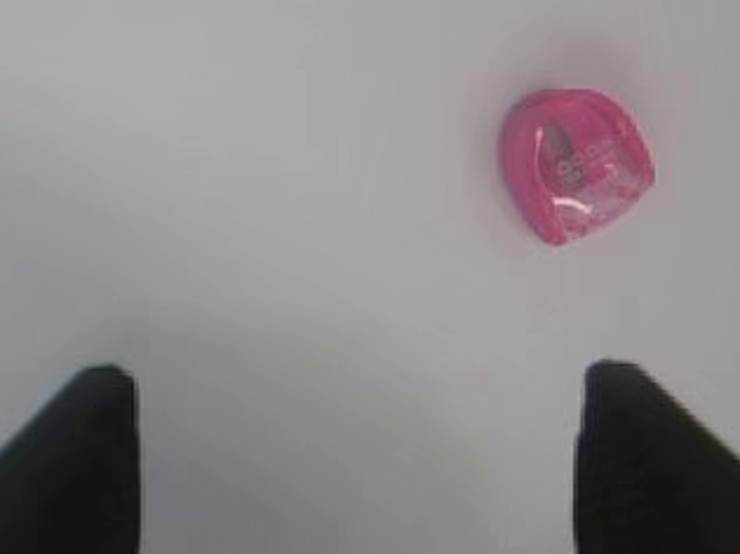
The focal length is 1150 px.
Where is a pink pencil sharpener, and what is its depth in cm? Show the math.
Location: (576, 158)
Edge pixels: (539, 92), (605, 224)
Apparent span = √((605 − 539)² + (224 − 92)²) = 148 px
Physical span ≈ 4.1 cm
Distance from the camera = focal length × physical span / apparent span = 1150 × 4.1 / 148 = 31.9 cm
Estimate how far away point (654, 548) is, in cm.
9.5
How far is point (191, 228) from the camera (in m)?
0.30
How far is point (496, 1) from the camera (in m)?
0.32
